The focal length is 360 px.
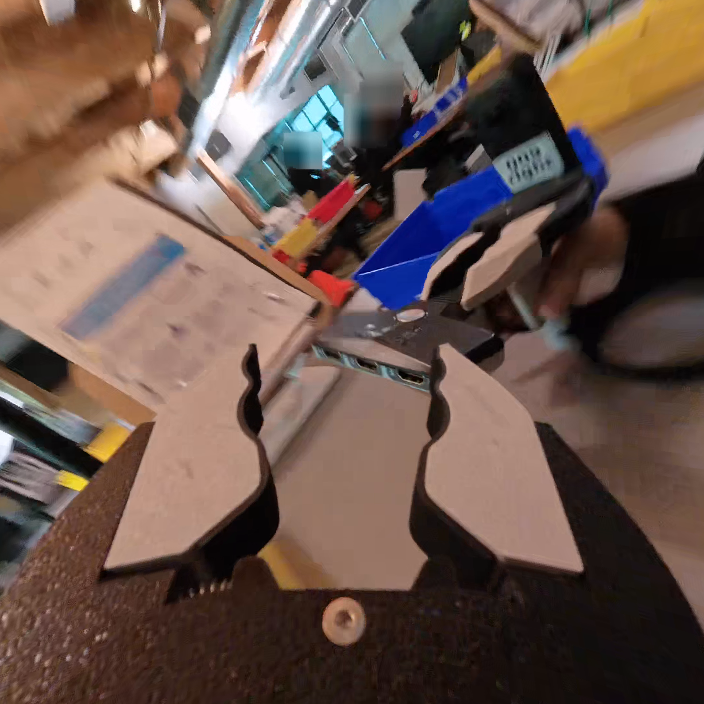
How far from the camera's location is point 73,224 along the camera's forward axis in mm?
577

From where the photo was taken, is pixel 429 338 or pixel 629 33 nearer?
pixel 429 338

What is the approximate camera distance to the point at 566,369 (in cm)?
30.8

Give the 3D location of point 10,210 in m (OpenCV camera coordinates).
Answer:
(-4.077, -1.660, 4.335)

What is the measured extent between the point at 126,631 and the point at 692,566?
0.240 m

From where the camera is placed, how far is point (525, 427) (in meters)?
0.087

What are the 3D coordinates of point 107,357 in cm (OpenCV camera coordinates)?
(-33.3, 1.0, 48.2)

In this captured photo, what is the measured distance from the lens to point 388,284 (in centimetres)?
55.3

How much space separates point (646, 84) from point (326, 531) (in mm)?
811

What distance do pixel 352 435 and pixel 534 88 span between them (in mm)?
365

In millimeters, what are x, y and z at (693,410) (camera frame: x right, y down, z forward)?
(210, 37, 221)

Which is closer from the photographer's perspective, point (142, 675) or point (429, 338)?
point (142, 675)

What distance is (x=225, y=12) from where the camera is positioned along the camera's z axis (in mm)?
3941

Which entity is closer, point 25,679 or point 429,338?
point 25,679

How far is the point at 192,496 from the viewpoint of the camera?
68 millimetres

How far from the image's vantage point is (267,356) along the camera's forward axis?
53.0 cm

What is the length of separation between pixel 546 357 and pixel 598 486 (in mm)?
292

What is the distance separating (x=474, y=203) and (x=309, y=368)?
41.7 centimetres

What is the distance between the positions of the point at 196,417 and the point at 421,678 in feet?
0.234

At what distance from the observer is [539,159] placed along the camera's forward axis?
263 mm

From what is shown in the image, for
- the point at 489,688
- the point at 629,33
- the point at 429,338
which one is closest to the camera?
the point at 489,688

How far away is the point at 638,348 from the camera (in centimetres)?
27.9

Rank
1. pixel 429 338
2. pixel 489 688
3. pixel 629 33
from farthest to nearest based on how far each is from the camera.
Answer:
pixel 629 33 → pixel 429 338 → pixel 489 688
